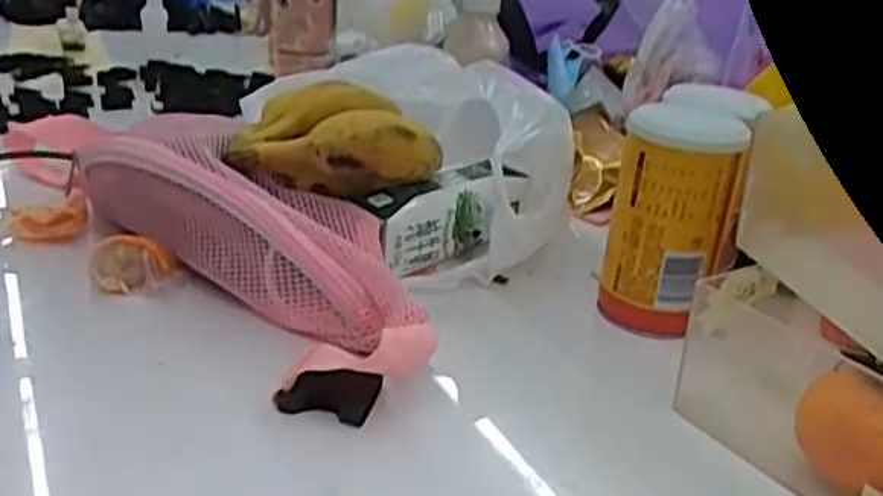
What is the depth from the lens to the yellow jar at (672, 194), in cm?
50.4
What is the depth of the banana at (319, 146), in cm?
52.4
